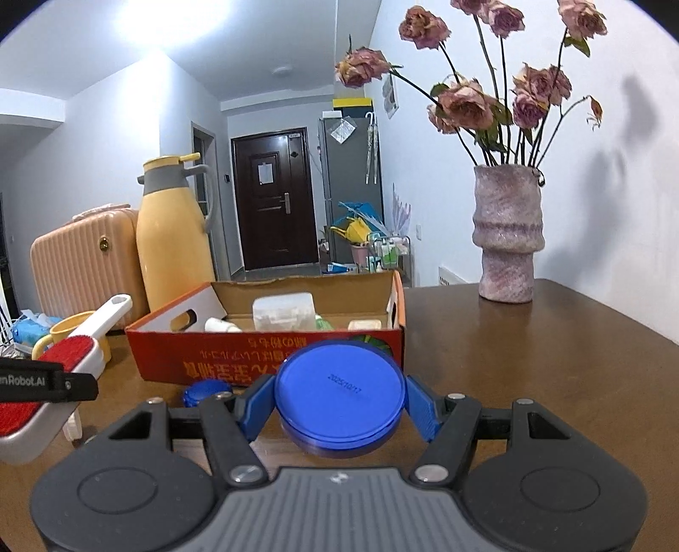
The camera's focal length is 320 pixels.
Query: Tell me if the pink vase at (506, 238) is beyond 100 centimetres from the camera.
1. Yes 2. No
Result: 2
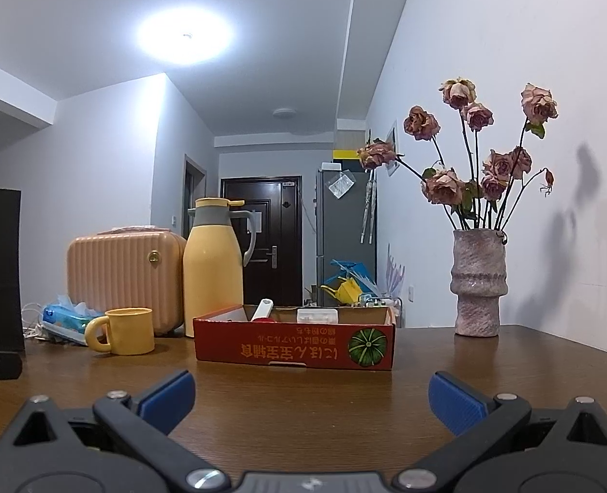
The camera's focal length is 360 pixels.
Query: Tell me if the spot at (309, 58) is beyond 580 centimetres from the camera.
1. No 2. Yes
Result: 1
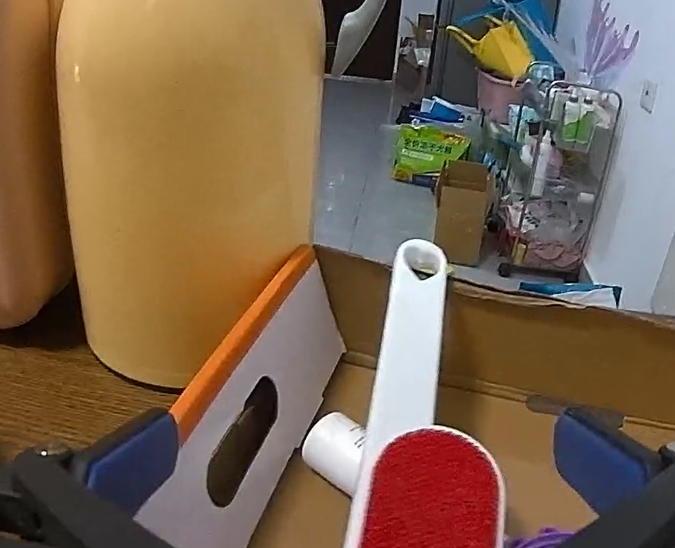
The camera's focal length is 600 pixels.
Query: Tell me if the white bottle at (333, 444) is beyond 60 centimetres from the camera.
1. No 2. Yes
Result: 1
